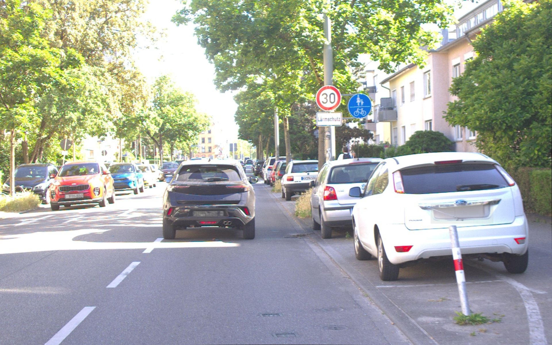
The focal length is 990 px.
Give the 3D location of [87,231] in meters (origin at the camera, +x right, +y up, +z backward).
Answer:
(-3.92, -1.31, -20.67)

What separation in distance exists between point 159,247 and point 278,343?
29.8 ft

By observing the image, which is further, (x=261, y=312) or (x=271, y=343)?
(x=261, y=312)

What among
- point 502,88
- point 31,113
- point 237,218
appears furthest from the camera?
point 31,113

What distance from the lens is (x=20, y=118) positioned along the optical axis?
3337 centimetres

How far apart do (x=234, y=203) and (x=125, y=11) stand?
40.8 meters

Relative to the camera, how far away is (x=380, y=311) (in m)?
9.75

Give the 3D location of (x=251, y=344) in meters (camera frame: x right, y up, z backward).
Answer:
(-0.19, -1.44, -8.11)

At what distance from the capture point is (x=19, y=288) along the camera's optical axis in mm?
11879

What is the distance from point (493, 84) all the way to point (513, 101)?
2.81 ft

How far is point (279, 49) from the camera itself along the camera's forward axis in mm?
23147

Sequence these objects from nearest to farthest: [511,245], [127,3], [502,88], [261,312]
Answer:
[261,312] < [511,245] < [502,88] < [127,3]

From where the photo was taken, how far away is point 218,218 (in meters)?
17.9

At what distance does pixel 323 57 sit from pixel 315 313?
18813 mm

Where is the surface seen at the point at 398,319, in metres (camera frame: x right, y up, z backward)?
(1.15, -1.39, -9.16)

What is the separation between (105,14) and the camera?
2236 inches

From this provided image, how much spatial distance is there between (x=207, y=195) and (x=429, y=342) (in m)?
10.4

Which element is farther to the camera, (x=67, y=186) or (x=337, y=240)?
(x=67, y=186)

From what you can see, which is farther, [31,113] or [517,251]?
[31,113]

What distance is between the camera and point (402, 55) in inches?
976

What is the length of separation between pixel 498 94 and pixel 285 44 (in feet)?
17.5

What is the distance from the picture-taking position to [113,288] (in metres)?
11.7

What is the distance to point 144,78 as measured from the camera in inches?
2362
